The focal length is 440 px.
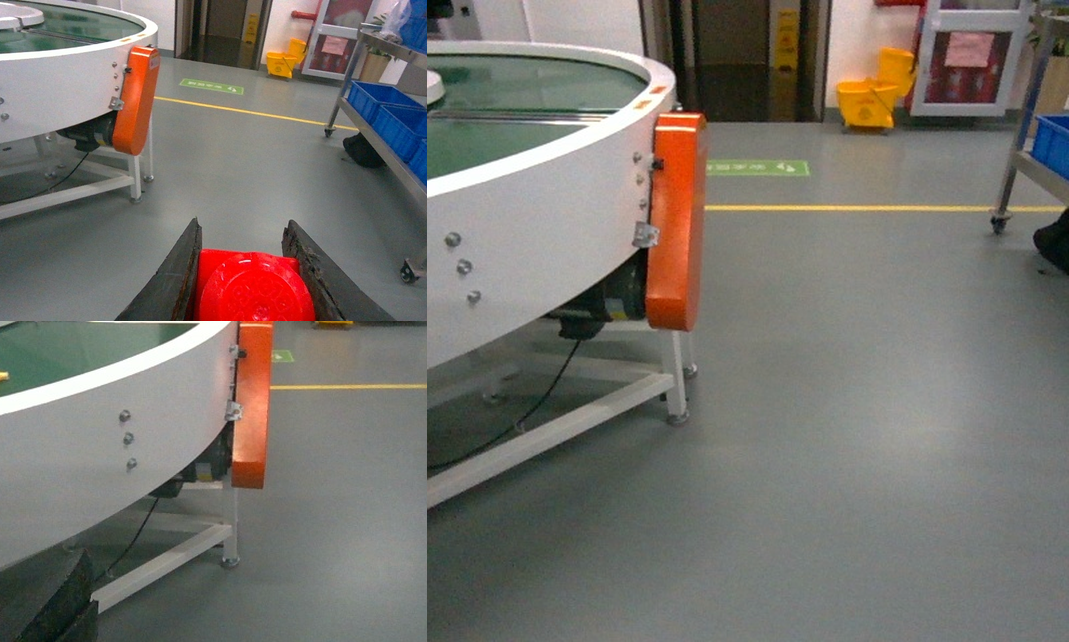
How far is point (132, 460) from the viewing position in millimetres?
755

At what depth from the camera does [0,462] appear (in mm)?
602

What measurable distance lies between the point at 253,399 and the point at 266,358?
0.104m

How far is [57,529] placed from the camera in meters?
0.705

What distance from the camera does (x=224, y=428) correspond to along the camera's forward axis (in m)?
1.098

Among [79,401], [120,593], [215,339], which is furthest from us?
[120,593]

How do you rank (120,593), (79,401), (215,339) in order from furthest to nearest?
1. (120,593)
2. (215,339)
3. (79,401)

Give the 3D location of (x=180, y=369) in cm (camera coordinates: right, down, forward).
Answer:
(-6.1, -20.4, 78.9)

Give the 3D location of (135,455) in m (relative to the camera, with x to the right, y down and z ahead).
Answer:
(-0.133, -0.044, 0.758)

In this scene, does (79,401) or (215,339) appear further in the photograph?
(215,339)

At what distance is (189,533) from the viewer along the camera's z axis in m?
1.482

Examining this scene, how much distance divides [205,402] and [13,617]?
84.3cm

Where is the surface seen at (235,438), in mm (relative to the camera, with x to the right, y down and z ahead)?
(53, -105, 1071)

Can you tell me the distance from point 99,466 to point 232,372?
45.2 cm

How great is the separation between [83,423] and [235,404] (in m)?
0.474

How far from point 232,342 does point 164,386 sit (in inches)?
12.50

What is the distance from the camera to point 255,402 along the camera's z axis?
106.3 centimetres

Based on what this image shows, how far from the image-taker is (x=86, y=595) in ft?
0.414

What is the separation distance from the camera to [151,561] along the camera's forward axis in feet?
4.188

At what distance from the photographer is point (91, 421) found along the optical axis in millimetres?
669

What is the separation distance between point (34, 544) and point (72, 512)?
72 mm
